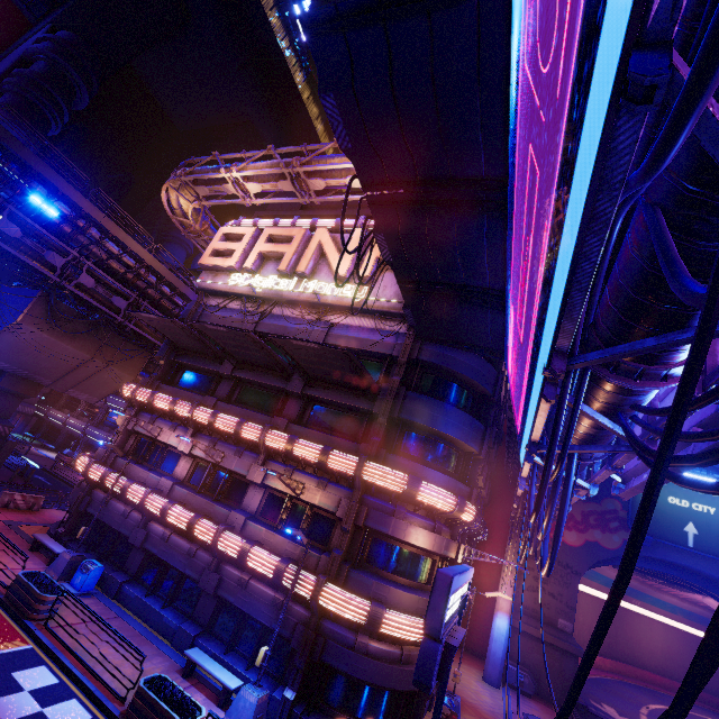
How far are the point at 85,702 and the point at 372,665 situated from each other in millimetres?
8894

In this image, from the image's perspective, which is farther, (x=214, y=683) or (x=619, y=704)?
(x=619, y=704)

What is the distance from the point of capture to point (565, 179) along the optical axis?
365cm

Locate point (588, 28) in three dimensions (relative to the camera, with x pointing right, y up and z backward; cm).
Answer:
(170, 246, -268)

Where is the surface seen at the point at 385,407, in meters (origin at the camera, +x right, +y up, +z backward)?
(1.20, -2.17, -16.38)

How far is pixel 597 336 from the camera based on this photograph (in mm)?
5570

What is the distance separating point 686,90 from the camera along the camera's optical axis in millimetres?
1695

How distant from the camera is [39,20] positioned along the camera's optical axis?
54.2 meters

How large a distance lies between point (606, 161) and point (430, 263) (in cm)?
957

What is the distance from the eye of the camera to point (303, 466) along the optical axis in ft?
54.7

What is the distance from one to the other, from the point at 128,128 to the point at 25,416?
5861cm

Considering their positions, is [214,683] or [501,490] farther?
[501,490]

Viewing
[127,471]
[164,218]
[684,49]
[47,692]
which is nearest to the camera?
[684,49]

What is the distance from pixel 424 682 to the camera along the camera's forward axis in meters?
5.42

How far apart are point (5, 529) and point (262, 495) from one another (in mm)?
15016

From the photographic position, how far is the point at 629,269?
421 cm

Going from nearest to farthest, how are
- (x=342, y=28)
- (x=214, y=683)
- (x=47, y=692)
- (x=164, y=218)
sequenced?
(x=342, y=28)
(x=47, y=692)
(x=214, y=683)
(x=164, y=218)

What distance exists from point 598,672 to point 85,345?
2528 inches

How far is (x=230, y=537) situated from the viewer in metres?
15.4

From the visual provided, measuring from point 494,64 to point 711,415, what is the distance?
721 centimetres

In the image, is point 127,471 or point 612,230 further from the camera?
point 127,471

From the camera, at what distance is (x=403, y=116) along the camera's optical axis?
8.09 meters

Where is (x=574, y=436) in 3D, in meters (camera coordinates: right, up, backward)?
(5.21, -1.86, -8.71)
